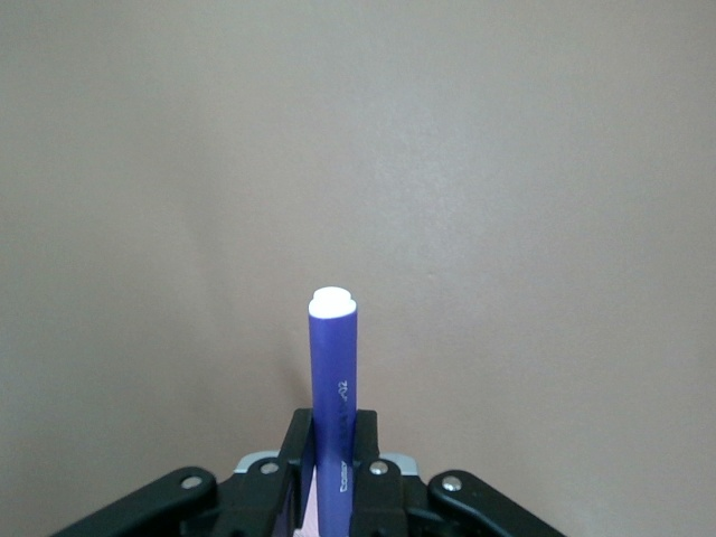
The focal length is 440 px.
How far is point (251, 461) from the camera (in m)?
0.13
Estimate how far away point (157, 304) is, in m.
0.34
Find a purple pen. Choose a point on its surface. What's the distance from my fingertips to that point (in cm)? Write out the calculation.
Where the fingertips would meet: pixel (334, 437), depth ≈ 16.4 cm
Purple pen: pixel (333, 382), depth ≈ 13.9 cm
Forward = object depth - fingertip depth = 13.9 - 16.4 = -2.5 cm
Right of the fingertips ≈ 0.2 cm
Down from the fingertips ≈ -2.8 cm
Straight-line distance = sqrt(forward^2 + right^2 + down^2) = sqrt((-2.5)^2 + 0.2^2 + (-2.8)^2) = 3.8 cm
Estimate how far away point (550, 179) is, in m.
0.34
